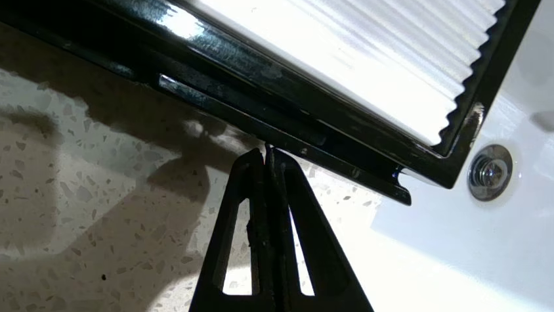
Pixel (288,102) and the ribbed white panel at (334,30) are 2 centimeters apart.
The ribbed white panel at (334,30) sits 11 centimeters from the camera.
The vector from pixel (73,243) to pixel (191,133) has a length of 6 centimeters.
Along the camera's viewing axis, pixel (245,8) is 9 centimeters out.
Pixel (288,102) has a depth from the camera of 11 centimeters.
